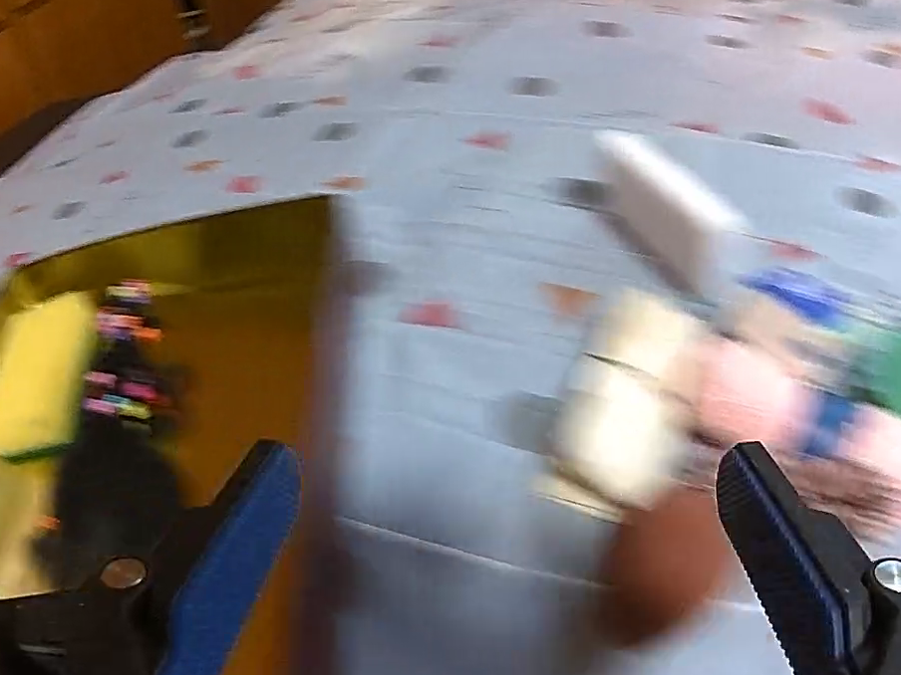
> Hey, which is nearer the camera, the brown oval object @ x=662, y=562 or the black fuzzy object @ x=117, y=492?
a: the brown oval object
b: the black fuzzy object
a: the brown oval object
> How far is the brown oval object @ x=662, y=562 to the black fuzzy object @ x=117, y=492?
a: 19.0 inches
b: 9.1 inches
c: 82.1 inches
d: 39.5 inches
b: 9.1 inches
